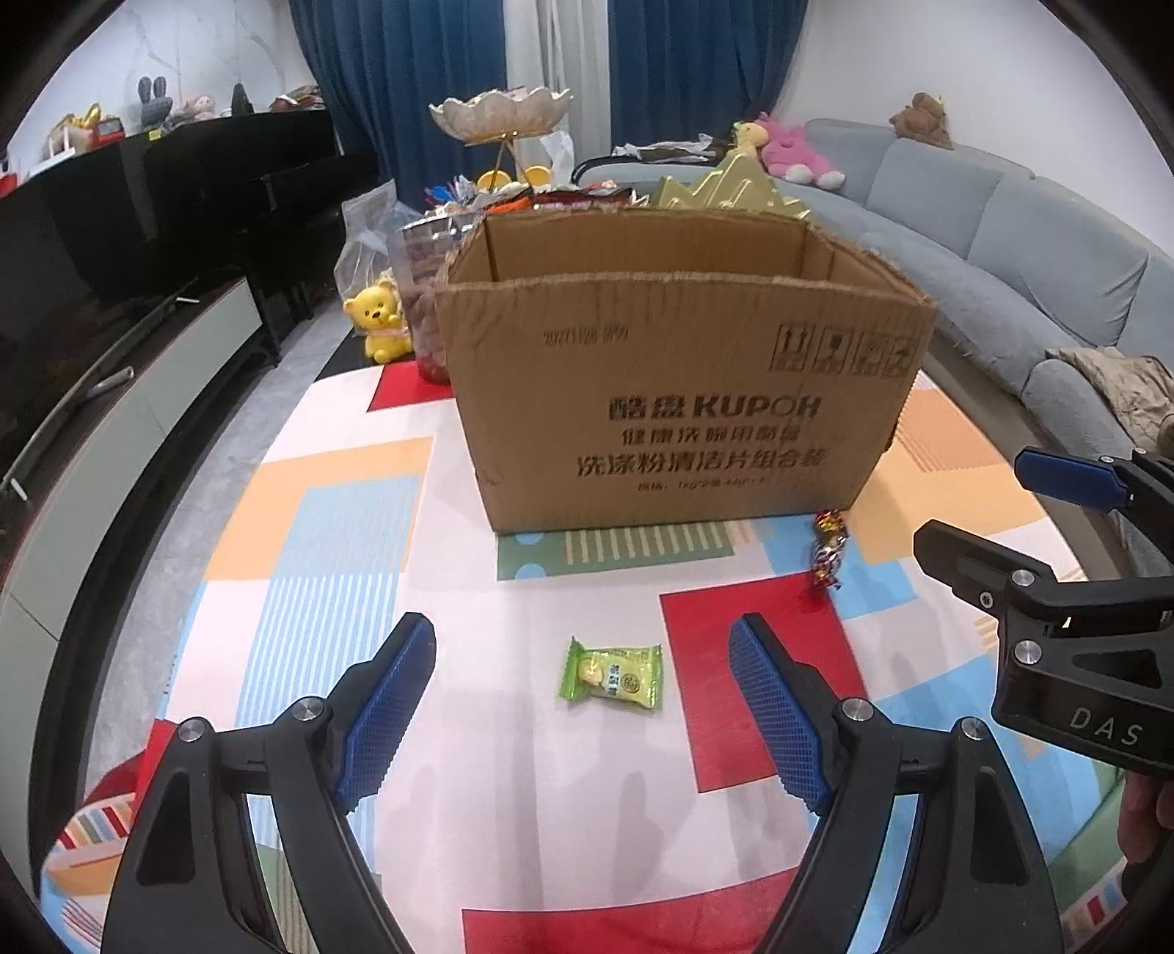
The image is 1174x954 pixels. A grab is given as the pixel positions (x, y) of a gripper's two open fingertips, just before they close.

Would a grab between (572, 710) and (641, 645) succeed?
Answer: No

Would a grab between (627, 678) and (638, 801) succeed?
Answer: No

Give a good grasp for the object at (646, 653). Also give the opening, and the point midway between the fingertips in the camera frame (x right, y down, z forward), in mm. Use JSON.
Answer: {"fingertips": [[608, 726], [619, 630]], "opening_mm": 49, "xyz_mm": [15, 83, 198]}

